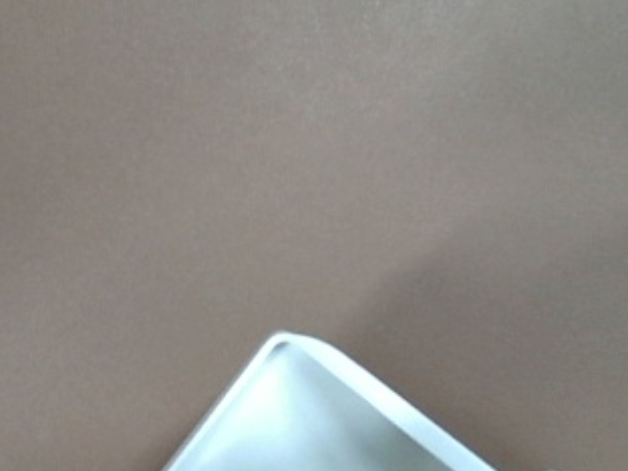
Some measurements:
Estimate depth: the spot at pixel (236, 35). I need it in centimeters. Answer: 25.9 cm
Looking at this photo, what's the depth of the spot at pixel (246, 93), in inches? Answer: 10.2 in
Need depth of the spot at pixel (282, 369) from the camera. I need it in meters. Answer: 0.256 m
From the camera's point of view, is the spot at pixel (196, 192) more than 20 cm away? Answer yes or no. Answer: Yes
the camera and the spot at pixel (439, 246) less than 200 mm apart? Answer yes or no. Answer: No
